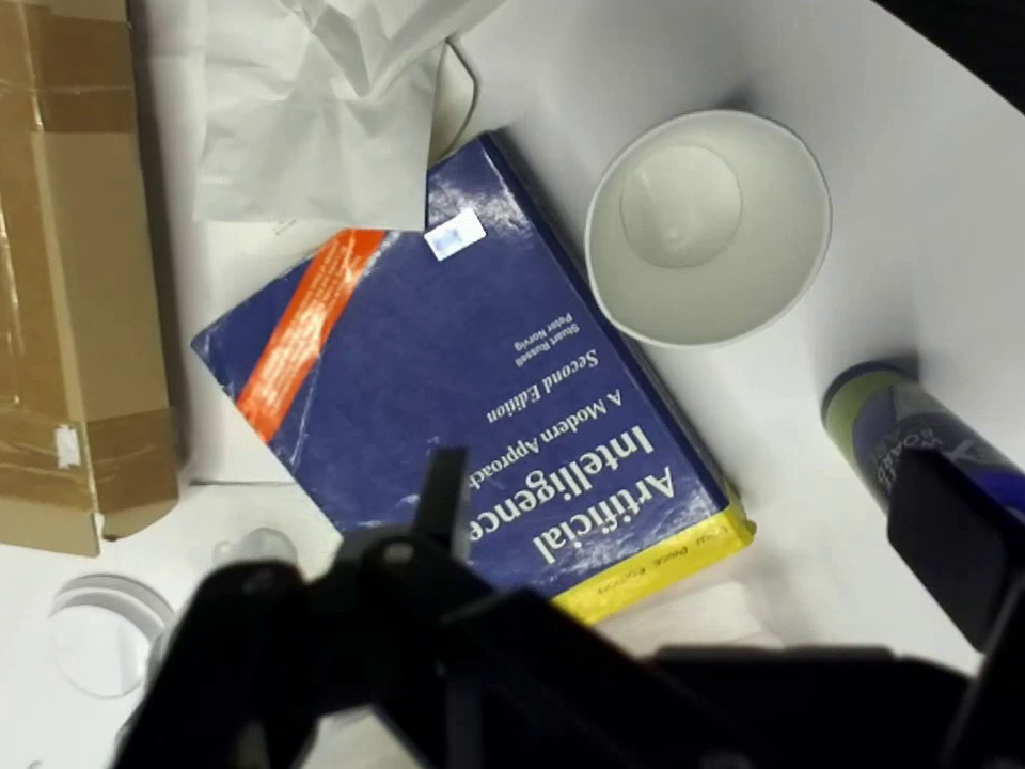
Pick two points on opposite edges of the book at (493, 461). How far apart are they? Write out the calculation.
True size ~ 24.1 cm
Edges: (339, 233), (601, 620)
Size in pixels = sqrt((601 - 339)**2 + (620 - 233)**2) = 467 px
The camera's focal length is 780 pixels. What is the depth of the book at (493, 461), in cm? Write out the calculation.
Distance from the camera = focal length * true size / size in pixels = 780 * 24.1 / 467 = 40.3 cm
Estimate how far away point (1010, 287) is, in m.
0.395
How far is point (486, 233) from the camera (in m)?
0.362
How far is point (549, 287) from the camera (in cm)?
36.8
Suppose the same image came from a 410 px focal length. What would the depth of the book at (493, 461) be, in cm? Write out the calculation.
Distance from the camera = focal length * true size / size in pixels = 410 * 24.1 / 467 = 21.2 cm
